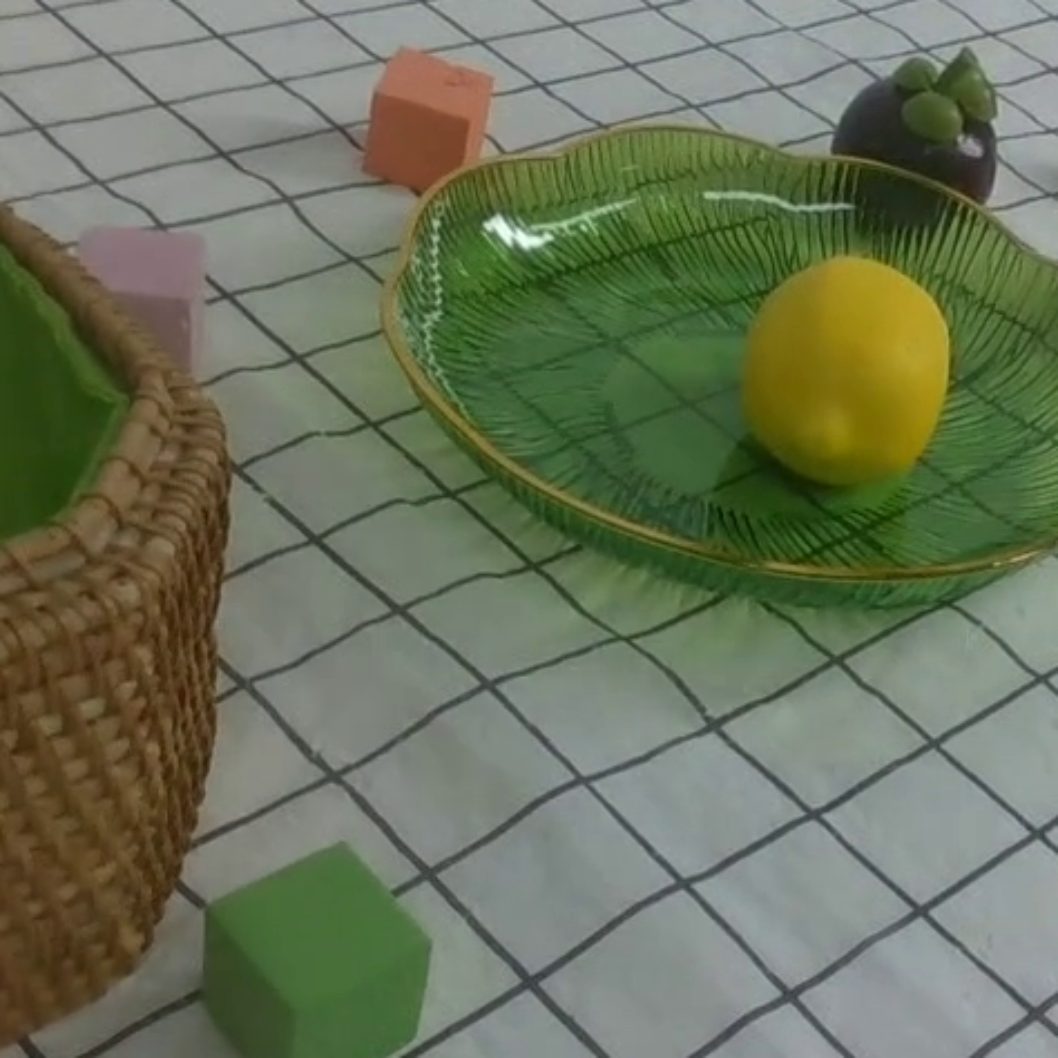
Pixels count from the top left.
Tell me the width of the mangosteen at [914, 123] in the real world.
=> 5.3 cm
